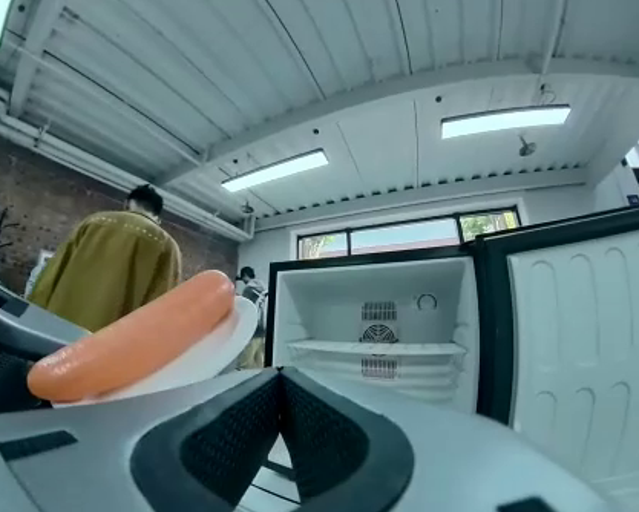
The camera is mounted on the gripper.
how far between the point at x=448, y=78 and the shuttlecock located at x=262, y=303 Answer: not in the image
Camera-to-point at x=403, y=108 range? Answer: 189 cm
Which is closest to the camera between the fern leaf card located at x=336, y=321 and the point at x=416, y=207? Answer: not visible
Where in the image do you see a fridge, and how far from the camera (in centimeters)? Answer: x=382, y=327, 59 cm
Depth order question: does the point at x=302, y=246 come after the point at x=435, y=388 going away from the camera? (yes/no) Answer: yes
